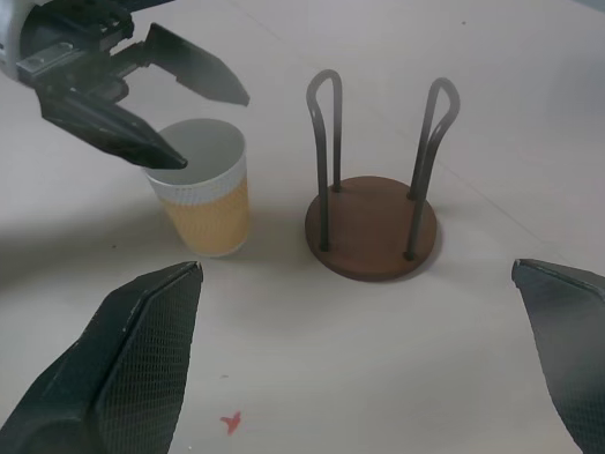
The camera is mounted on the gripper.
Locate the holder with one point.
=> column 374, row 227
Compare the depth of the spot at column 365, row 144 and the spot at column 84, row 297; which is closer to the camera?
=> The nearer one is the spot at column 84, row 297.
